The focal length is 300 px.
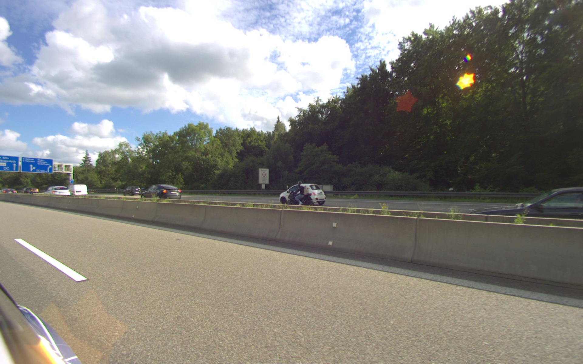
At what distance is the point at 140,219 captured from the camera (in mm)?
13050

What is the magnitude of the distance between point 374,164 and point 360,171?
7.87m

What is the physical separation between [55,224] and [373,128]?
37.2 meters

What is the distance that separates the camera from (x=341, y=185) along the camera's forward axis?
121 feet

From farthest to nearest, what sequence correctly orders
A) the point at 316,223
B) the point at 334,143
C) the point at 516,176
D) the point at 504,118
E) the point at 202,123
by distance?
the point at 202,123, the point at 334,143, the point at 516,176, the point at 504,118, the point at 316,223

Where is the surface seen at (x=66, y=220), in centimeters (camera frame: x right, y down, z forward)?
(-1006, 177, 1382)

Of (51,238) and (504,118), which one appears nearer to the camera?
(51,238)

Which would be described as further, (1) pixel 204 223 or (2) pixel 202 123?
(2) pixel 202 123

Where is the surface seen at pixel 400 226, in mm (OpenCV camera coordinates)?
(2226, 872, 5946)

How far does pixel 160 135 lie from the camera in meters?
73.3

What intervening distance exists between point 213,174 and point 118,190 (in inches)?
993

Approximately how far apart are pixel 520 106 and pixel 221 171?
4167 centimetres

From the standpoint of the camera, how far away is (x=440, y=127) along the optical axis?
38.5 meters

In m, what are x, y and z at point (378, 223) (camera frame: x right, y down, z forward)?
(1.88, 0.85, 6.23)

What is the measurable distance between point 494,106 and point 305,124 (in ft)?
96.8

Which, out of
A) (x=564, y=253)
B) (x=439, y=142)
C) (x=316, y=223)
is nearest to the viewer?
(x=564, y=253)

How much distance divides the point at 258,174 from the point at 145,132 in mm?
41882

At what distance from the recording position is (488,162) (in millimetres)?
30809

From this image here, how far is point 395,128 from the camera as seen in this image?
40.1 metres

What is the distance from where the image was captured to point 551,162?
30462 millimetres

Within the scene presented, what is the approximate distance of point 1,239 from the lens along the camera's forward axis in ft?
28.8

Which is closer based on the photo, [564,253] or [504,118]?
[564,253]

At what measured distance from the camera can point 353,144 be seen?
46.1 meters
